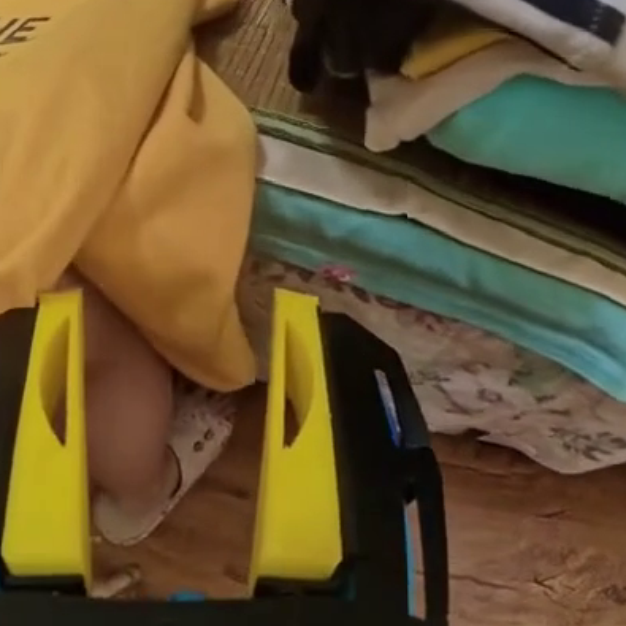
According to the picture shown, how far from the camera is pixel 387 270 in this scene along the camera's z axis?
0.820 ft

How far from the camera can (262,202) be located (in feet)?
0.741

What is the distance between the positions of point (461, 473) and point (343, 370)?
751mm

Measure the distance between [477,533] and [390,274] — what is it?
65.0cm

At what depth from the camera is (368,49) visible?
175 millimetres

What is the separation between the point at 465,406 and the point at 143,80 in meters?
0.329

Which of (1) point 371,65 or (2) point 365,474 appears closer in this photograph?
(2) point 365,474

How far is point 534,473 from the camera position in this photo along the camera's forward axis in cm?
77.1

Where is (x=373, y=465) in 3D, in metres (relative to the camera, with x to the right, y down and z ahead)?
(0.012, 0.027, 0.080)

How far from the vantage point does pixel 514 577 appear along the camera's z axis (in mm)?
687

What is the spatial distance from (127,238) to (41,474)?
5.07 inches

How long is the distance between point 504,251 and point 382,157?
3.23 inches

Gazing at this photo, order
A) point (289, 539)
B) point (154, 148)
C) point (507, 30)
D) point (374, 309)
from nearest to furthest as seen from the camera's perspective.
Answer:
point (289, 539) → point (507, 30) → point (154, 148) → point (374, 309)

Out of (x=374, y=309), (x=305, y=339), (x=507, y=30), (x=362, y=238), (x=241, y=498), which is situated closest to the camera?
(x=305, y=339)

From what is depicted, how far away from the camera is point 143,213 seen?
0.174 m

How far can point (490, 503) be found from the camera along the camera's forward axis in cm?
73.7

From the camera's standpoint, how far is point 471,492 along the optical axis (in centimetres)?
74.0

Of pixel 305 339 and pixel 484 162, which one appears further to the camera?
pixel 484 162

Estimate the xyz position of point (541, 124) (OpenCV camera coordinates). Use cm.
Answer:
(10.5, -7.7, 18.0)

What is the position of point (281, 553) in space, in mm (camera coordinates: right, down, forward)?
(-3, 36, 64)

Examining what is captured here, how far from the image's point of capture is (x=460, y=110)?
178 millimetres

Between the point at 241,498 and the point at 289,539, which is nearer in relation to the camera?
the point at 289,539

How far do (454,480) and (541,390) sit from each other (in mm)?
486
